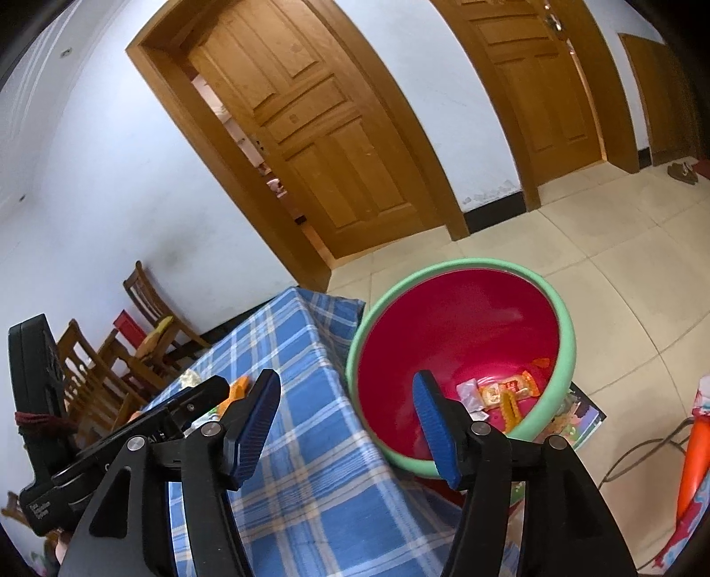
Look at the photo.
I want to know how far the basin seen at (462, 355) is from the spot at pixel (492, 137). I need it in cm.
Approximately 109.7 cm
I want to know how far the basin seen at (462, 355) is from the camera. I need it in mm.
Approximately 411 mm
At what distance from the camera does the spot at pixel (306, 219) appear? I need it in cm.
Approximately 172.3 cm
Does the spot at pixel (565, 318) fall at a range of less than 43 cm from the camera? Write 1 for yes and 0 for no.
1
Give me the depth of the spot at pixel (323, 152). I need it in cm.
Approximately 137.2 cm
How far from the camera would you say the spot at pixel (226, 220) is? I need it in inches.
Approximately 53.6 in
